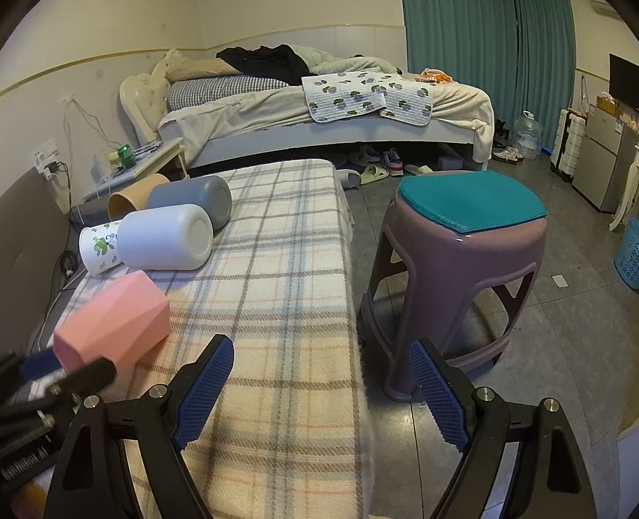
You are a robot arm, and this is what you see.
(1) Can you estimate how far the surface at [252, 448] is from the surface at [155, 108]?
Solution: 176.2 centimetres.
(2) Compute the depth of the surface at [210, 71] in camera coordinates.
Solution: 121.5 centimetres.
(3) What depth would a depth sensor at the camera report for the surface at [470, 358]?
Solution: 48.3 centimetres.
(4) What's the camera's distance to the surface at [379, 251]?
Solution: 60.6 centimetres.
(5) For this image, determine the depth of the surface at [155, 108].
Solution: 115.9 centimetres.
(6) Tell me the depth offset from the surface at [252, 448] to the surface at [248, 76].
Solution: 107.6 centimetres.
